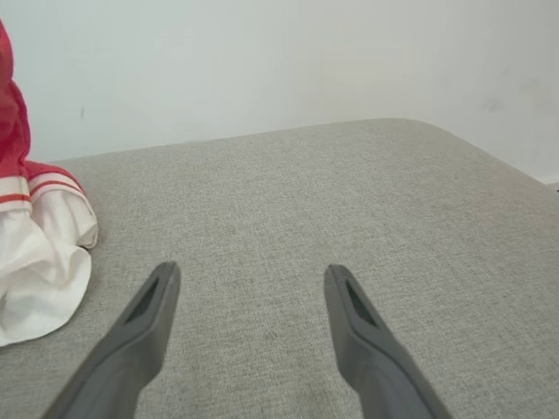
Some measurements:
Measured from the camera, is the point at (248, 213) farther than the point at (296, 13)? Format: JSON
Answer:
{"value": false}
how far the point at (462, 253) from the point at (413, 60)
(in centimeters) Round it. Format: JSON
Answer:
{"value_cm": 50}
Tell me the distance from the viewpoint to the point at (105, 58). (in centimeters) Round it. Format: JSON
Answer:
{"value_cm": 51}
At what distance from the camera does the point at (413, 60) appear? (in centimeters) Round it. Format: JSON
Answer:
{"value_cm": 63}
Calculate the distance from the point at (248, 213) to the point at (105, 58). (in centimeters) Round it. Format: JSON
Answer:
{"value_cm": 40}
